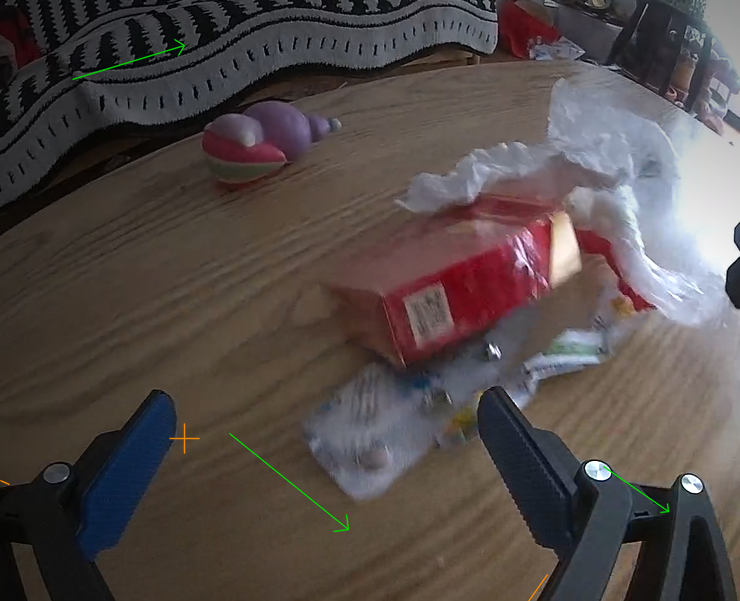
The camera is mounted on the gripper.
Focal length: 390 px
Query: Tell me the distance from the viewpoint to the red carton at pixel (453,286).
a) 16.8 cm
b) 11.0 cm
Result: b) 11.0 cm
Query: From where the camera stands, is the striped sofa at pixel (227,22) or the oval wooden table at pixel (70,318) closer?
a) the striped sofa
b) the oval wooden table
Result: b) the oval wooden table
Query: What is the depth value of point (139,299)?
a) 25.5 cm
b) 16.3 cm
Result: b) 16.3 cm
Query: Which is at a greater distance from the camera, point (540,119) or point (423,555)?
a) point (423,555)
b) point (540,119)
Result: b) point (540,119)
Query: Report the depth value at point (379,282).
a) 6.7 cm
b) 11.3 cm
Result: b) 11.3 cm
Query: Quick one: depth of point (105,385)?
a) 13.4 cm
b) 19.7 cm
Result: a) 13.4 cm
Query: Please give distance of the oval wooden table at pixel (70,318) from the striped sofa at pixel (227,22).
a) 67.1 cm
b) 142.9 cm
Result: a) 67.1 cm
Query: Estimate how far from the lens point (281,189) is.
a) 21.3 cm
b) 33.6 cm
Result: a) 21.3 cm
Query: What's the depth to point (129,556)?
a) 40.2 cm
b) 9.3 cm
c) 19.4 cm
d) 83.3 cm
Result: b) 9.3 cm
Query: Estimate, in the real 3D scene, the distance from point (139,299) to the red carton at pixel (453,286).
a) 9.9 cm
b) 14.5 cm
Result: b) 14.5 cm
